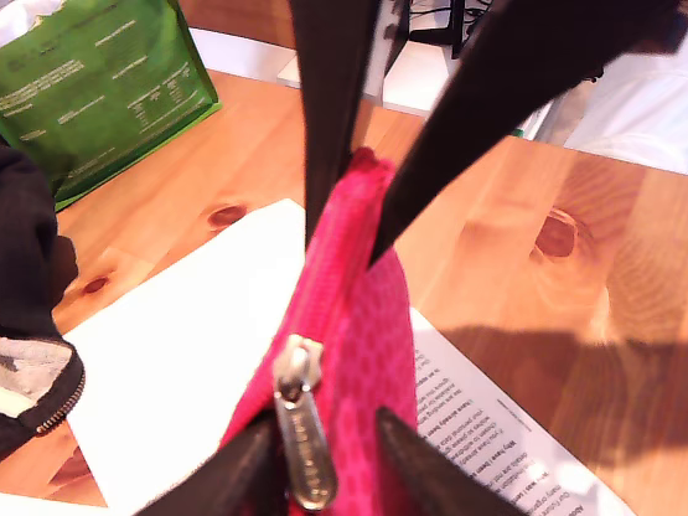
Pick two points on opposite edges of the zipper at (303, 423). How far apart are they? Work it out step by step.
Actual span ≈ 3.5 cm
Edge pixels: (294, 334), (313, 510)
Apparent span = √((313 − 294)² + (510 − 334)²) = 177 px
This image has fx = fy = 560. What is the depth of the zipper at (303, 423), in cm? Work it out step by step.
Distance from the camera = focal length × actual span ÷ apparent span = 560 × 3.5 ÷ 177 = 11.1 cm
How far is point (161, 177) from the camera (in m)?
0.47
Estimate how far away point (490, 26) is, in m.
0.10
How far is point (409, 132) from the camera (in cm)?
45.2
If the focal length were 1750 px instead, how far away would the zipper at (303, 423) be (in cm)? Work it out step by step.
Distance from the camera = focal length × actual span ÷ apparent span = 1750 × 3.5 ÷ 177 = 34.6 cm
